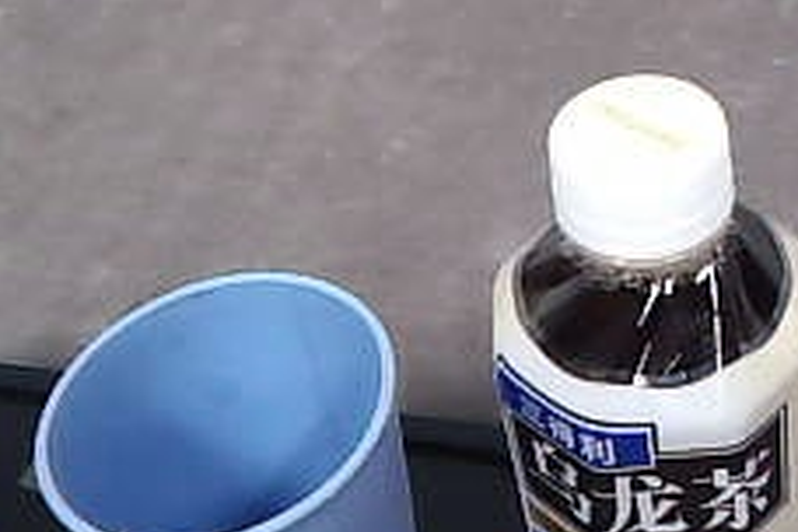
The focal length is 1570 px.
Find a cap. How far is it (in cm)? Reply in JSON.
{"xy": [638, 148], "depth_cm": 26.3}
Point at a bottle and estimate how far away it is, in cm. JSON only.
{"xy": [659, 309], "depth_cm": 27.0}
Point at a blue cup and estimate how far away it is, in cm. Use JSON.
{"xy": [218, 446], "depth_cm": 40.9}
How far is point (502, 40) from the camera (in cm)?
63.3
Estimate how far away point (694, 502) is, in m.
0.281
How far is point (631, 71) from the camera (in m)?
0.608
